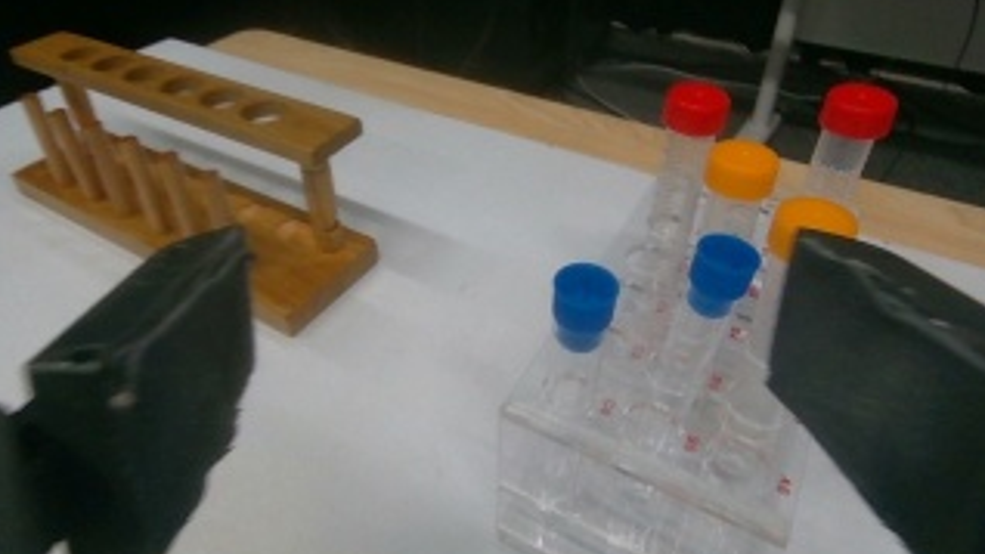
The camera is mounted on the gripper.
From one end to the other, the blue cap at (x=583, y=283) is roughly 22 mm.
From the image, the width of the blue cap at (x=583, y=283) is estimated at 14 mm.
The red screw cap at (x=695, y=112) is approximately 21 mm in width.
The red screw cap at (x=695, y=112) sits 225 mm from the camera.
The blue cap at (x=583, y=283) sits 169 mm from the camera.
